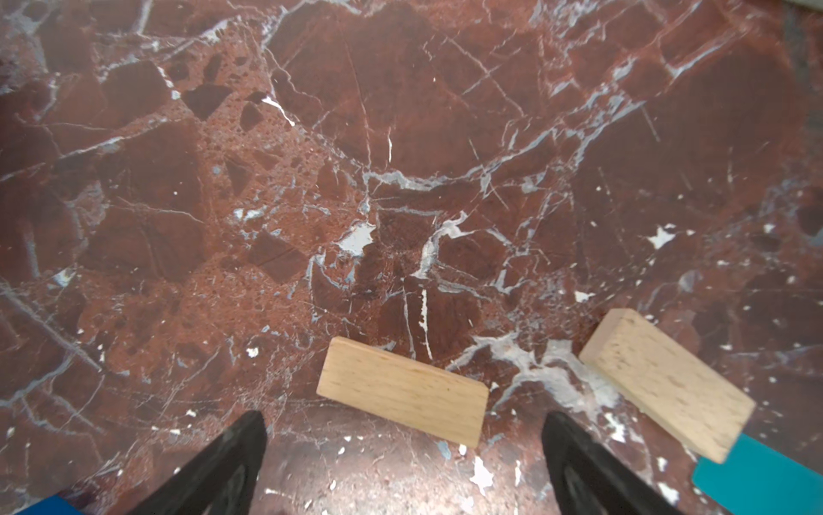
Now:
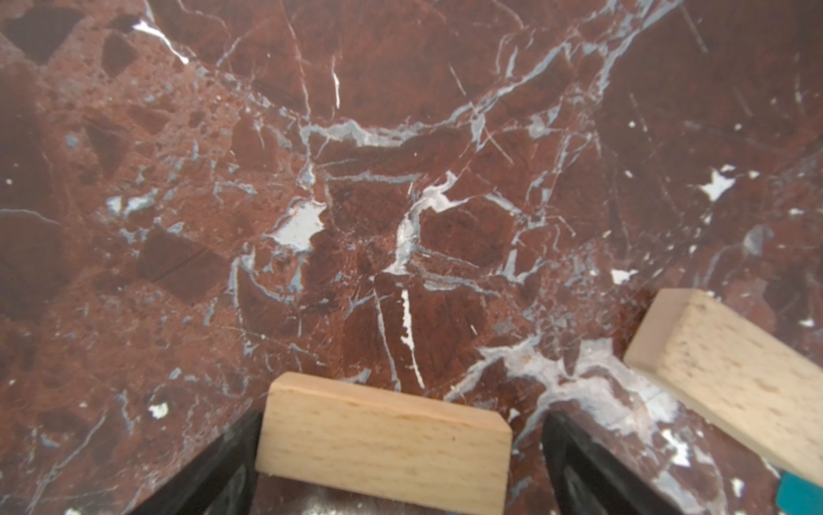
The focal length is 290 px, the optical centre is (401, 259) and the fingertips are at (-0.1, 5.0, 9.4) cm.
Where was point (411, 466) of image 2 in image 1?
[418, 404]
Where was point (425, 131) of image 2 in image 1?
[448, 182]
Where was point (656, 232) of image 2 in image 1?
[611, 267]
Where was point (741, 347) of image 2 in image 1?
[658, 353]
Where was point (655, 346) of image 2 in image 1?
[597, 346]
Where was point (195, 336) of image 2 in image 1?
[281, 305]
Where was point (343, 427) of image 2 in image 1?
[376, 373]
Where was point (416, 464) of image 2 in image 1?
[421, 403]
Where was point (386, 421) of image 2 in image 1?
[404, 372]
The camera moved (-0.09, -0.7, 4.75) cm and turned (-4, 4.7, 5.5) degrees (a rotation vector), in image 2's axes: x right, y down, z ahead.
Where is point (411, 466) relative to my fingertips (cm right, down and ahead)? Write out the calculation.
In image 1: (418, 404)
Lens distortion: small
Corrected for the turn = (418, 404) rotated by (4, -4.7, -5.5) degrees = (406, 378)
Shift in y = 378 - 466 = -88 px
Pixels from centre = 378 - 259 = 119 px
Depth = (focal length · move down - pixels from centre · move ahead) / shift = (290 · (-0.7) - 119 · 4.75) / (-88) = (-203 - 565.25) / (-88) = -768.25 / (-88) = 8.7 cm
Right of the camera ≈ 0.3 cm
Down from the camera ≈ 5.8 cm
Offset = (right, down, depth) - fingertips = (0.3, 5.8, 8.7) - (-0.1, 5.0, 9.4) = (0.4, 0.8, -0.7) cm
Between the fingers? yes
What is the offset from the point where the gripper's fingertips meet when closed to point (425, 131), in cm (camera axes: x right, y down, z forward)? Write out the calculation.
In image 1: (448, 182)
Lens distortion: small
Corrected for the turn = (448, 182) rotated by (4, -4.7, -5.5) degrees = (416, 158)
Shift in y = 158 - 131 = 27 px
Pixels from centre = 158 - 259 = -101 px
Depth = (focal length · move down - pixels from centre · move ahead) / shift = (290 · (-0.7) - (-101) · 4.75) / 27 = (-203 - (-479.75)) / 27 = 276.75 / 27 = 10.2 cm
Right of the camera ≈ 0.9 cm
Down from the camera ≈ -4.3 cm
Offset = (right, down, depth) - fingertips = (0.9, -4.3, 10.2) - (-0.1, 5.0, 9.4) = (1.0, -9.3, 0.8) cm
Between the fingers? no
